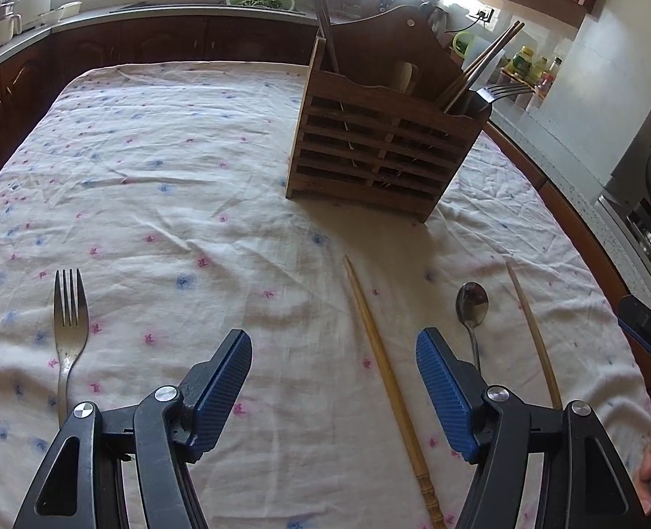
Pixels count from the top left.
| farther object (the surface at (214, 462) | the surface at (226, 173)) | surface at (226, 173) |
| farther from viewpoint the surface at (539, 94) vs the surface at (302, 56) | surface at (302, 56) |
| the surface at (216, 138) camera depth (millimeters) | 299 |
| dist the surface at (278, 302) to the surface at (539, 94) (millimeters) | 1076 |
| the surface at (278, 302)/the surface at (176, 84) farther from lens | surface at (176, 84) |
